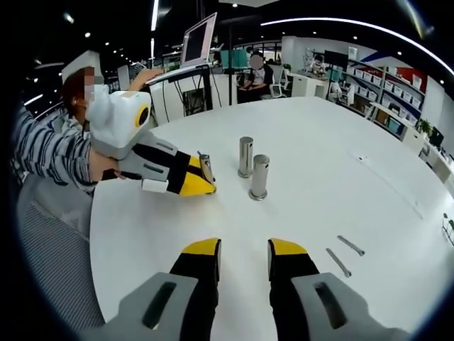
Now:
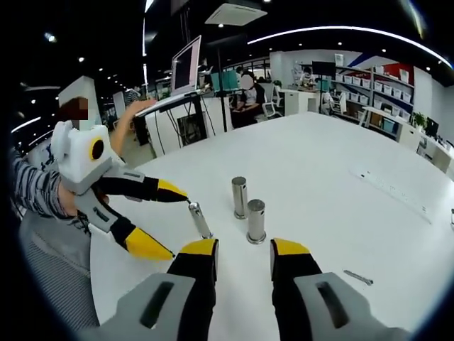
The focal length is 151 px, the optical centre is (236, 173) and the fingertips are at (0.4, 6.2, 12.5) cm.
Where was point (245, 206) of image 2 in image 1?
[250, 163]
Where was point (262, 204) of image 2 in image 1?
[267, 159]
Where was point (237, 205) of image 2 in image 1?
[241, 165]
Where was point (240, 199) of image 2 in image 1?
[245, 158]
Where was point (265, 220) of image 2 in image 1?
[267, 178]
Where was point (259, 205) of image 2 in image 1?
[264, 160]
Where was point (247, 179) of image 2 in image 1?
[253, 139]
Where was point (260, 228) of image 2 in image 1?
[262, 185]
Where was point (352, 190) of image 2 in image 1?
[349, 169]
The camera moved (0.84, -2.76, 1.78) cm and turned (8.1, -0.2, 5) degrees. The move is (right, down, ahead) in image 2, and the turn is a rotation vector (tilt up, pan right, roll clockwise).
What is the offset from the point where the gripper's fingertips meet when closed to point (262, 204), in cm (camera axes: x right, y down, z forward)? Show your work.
In image 1: (267, 159)
Lens distortion: small
With the camera's turn undone = (267, 159) rotated by (-8.1, 0.2, -5) degrees = (267, 178)
Disparity in y = 178 - 204 = -26 px
Pixels from centre = 178 - 173 = 5 px
Depth = (focal length * move down - pixels from centre * move ahead) / disparity = (151 * (-2.76) - 5 * 1.78) / (-26) = (-416.76 - 8.9) / (-26) = -425.66 / (-26) = 16.4 cm
Right of the camera ~ 3.0 cm
Down from the camera ~ 3.4 cm
From the fingertips = (right, down, depth) - fingertips = (3.0, 3.4, 16.4) - (0.4, 6.2, 12.5) = (2.6, -2.8, 3.9) cm
Would closing now pinch that exact spot? no
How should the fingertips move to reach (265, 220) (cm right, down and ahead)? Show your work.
In image 1: (267, 178)
Lens distortion: too large to triangulate
Estimated depth ~ 21.3 cm
Right of the camera ~ 4.4 cm
Down from the camera ~ 7.0 cm
From the fingertips = (right, down, depth) - fingertips = (4.4, 7.0, 21.3) - (0.4, 6.2, 12.5) = (4.0, 0.8, 8.8) cm
Would closing now pinch that exact spot? no
